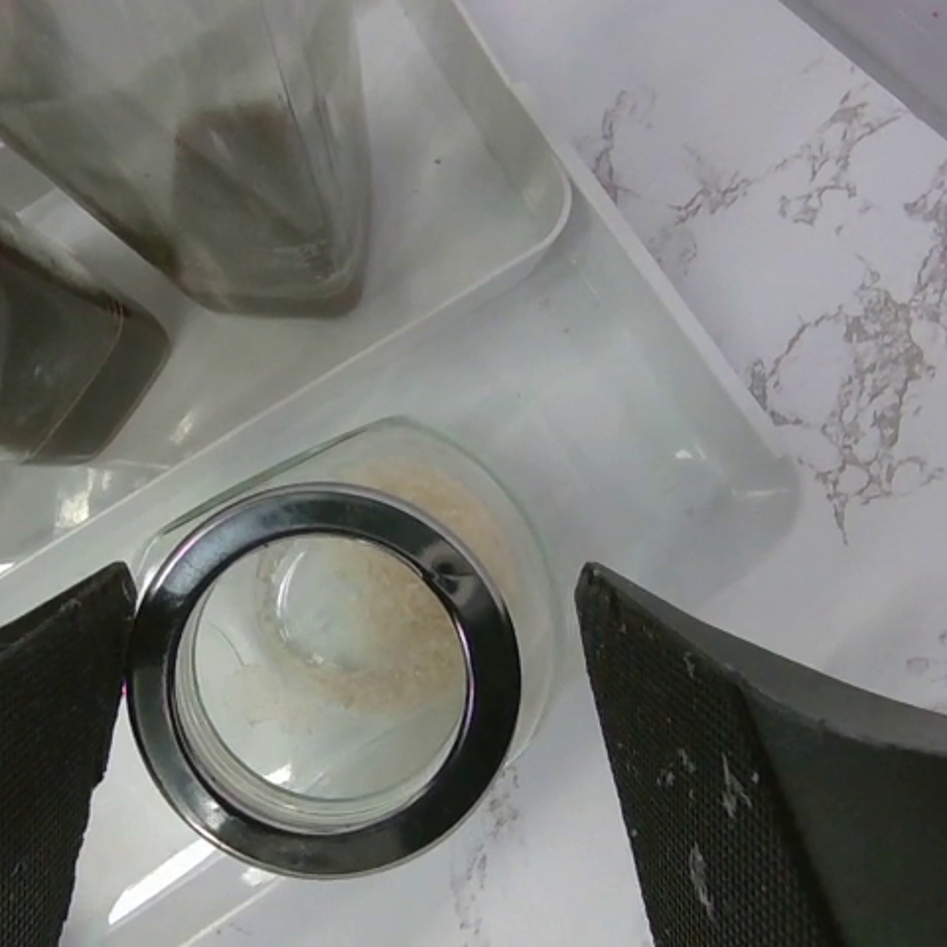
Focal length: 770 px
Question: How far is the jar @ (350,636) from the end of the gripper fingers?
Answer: about 3.6 inches

